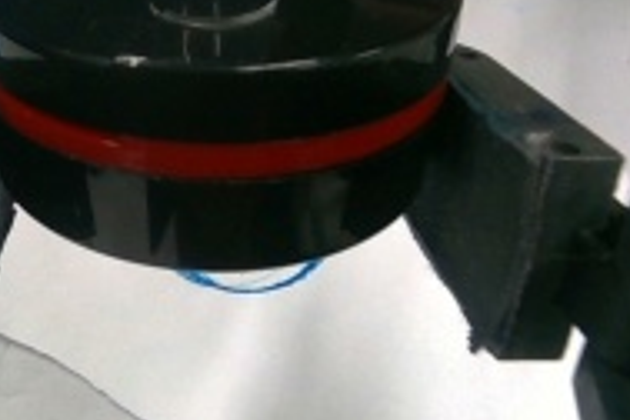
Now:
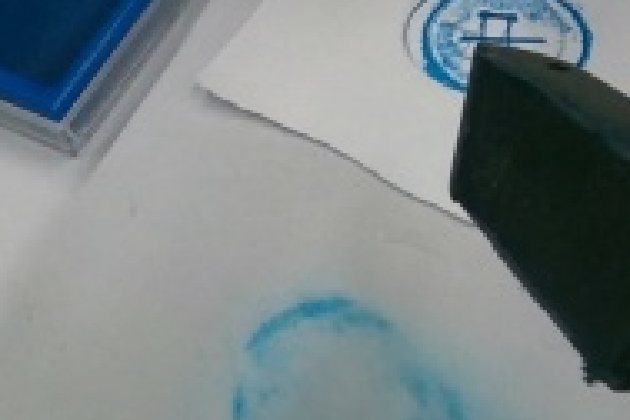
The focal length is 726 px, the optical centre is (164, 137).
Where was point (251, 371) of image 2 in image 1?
out of view
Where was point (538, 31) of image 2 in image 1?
hidden
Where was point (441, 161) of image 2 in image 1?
[180, 373]
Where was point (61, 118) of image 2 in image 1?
out of view
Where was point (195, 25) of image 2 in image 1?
out of view
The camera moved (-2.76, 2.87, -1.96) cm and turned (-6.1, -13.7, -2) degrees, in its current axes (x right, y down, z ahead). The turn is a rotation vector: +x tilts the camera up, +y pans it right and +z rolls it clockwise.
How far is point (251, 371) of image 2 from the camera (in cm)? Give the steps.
Same point in image 1: out of view, so can't triangulate
Estimated depth ≈ 15.6 cm
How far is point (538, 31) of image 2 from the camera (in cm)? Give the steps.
Same point in image 1: hidden, so can't triangulate
Estimated depth ≈ 18.8 cm
